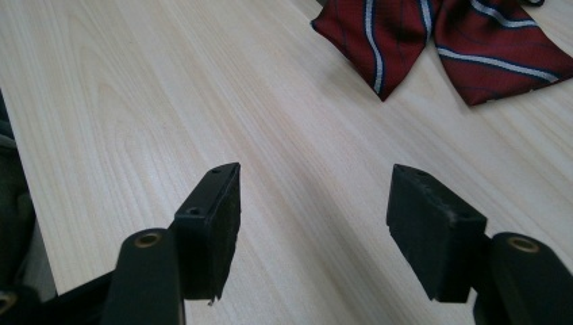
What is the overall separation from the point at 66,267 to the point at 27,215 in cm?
13.0

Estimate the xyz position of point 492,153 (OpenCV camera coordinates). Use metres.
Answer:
(0.110, -0.005, 0.155)

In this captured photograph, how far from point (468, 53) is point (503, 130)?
49 millimetres

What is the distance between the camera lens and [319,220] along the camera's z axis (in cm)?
15.7

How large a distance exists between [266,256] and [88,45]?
0.690 ft

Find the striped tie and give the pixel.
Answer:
(406, 34)

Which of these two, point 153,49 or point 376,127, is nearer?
point 376,127

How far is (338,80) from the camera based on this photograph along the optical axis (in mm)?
183

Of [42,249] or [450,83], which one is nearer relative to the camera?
[450,83]

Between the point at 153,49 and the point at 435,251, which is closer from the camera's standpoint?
the point at 435,251

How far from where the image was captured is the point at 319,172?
16.5 cm

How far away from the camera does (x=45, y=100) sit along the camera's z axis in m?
0.212

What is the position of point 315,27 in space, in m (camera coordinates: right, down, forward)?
(0.016, -0.073, 0.159)

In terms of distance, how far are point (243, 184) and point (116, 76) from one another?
0.128 meters

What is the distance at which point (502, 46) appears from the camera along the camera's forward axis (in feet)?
0.556

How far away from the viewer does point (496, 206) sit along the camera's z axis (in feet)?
0.481

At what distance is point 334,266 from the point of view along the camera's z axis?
0.486 feet

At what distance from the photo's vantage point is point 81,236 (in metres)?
0.173
